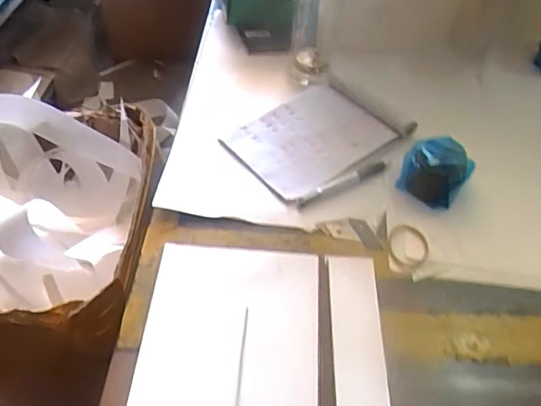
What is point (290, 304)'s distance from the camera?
1.557 ft

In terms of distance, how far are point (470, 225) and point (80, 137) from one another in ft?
2.594

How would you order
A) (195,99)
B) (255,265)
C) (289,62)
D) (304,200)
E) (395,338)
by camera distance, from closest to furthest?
1. (395,338)
2. (255,265)
3. (304,200)
4. (195,99)
5. (289,62)

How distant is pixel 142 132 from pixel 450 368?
0.797m

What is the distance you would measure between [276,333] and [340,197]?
180 mm

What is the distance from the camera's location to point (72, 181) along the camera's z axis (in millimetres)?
1082

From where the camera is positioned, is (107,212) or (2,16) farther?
(2,16)

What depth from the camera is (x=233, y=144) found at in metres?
0.638

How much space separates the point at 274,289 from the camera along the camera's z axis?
486mm

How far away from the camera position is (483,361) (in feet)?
1.465

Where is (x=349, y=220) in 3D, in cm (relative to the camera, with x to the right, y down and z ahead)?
(8.4, 1.9, 55.0)

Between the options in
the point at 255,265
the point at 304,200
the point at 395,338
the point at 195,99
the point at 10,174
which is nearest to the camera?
the point at 395,338

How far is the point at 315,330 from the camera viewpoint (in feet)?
1.515

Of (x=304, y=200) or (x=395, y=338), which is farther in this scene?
(x=304, y=200)

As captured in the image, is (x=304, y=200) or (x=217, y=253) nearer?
(x=217, y=253)

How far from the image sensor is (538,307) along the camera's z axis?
1.604 ft

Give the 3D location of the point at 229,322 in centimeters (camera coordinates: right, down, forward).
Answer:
(-3.8, 10.9, 47.3)

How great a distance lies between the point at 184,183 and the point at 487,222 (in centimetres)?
33.7

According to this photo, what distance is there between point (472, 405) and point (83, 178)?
0.892 meters

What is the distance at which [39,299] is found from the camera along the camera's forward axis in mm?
915

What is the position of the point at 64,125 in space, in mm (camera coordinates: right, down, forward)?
(-414, -156, 1039)

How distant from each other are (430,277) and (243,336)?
0.630 ft

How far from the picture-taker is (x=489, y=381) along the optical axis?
1.426ft
